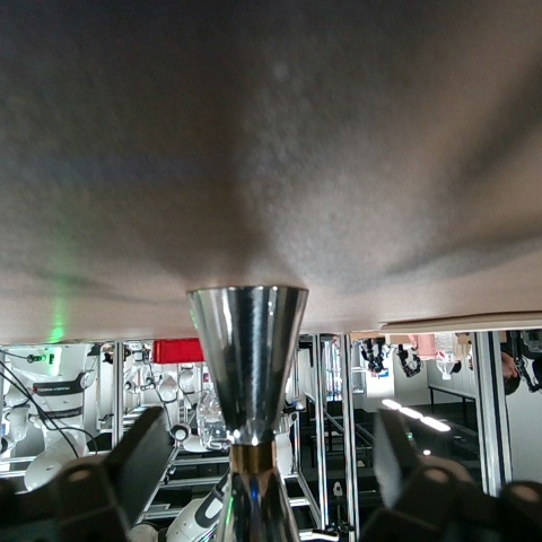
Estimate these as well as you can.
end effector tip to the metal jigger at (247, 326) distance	5.6 cm
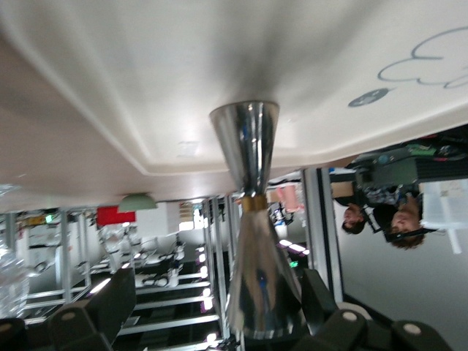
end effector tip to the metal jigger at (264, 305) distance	3.4 cm
